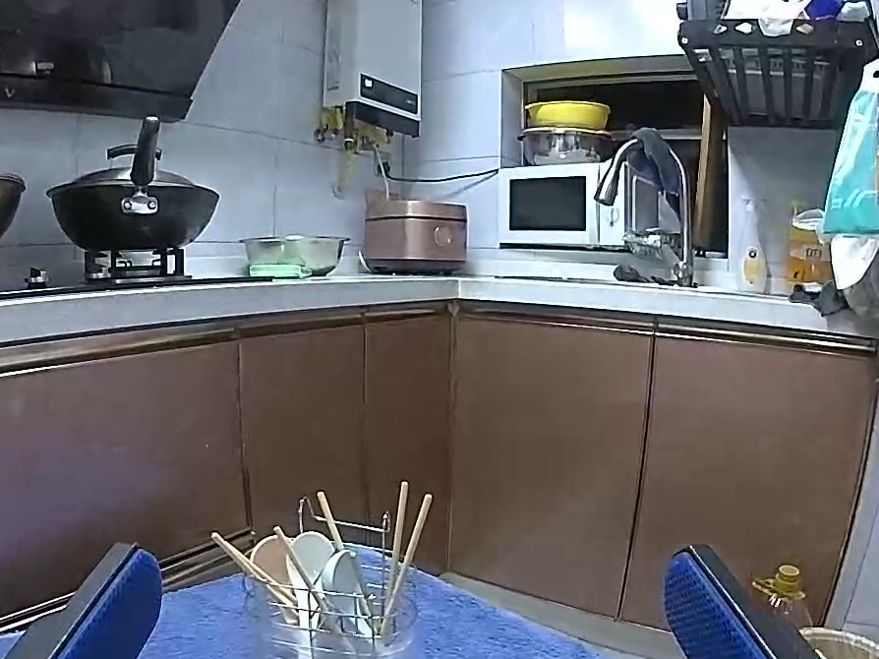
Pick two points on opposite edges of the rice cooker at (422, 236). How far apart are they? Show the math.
True size ≈ 31.5 cm
Endpoints: (363, 230), (467, 242)
Apparent size = √((467 − 363)² + (242 − 230)²) = 105 px
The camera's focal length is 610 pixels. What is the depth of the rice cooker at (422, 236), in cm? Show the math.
Distance = focal length × true size ÷ apparent size = 610 × 31.5 ÷ 105 = 183.0 cm
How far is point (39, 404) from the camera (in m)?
0.612
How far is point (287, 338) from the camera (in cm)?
94.5
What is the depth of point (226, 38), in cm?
136.5
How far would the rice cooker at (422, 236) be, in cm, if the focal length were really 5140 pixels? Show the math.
Distance = focal length × true size ÷ apparent size = 5140 × 31.5 ÷ 105 = 1542.0 cm
